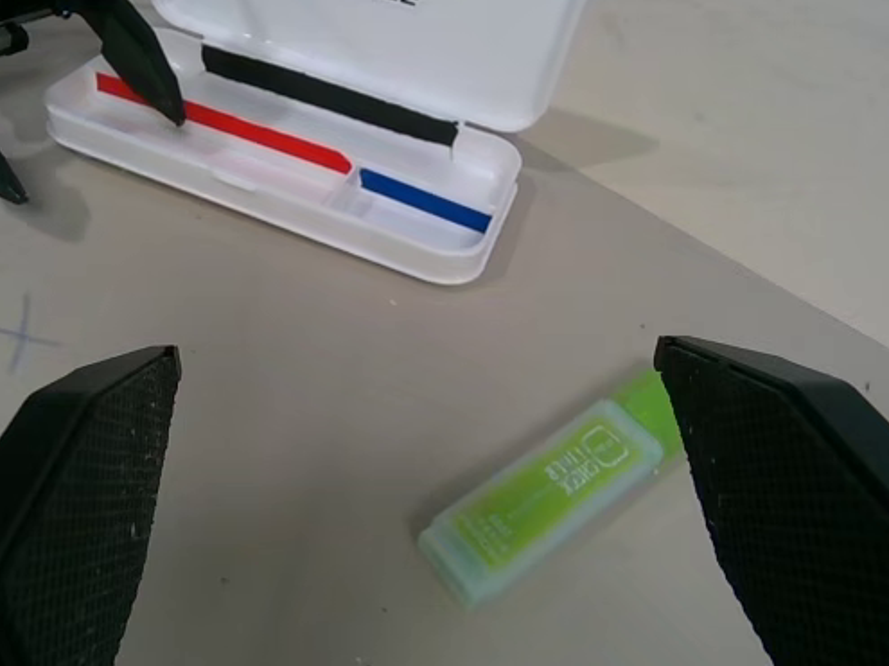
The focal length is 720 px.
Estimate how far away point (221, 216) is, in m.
0.294
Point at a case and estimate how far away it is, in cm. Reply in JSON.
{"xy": [336, 54], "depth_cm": 33.8}
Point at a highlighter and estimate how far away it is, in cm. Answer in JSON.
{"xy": [561, 485], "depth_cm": 20.7}
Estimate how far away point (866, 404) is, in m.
0.072
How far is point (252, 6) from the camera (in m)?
0.337
